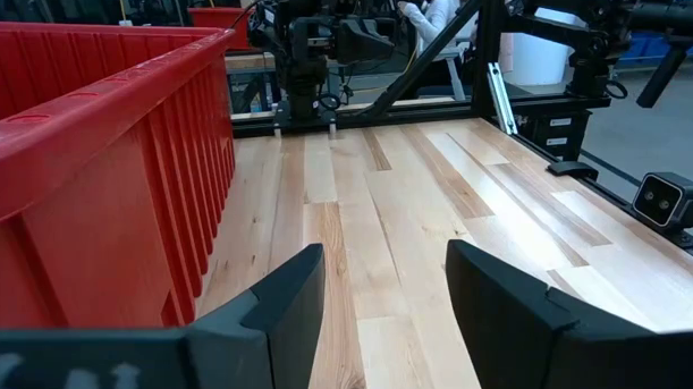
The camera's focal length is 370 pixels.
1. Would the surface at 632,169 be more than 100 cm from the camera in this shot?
yes
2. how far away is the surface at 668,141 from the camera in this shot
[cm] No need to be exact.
approx. 258 cm
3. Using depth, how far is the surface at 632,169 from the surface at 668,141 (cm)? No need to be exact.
approx. 70 cm
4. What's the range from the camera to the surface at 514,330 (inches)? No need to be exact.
approx. 3 in
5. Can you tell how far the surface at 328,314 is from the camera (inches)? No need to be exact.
approx. 12 in
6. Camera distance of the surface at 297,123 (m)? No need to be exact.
approx. 0.73 m
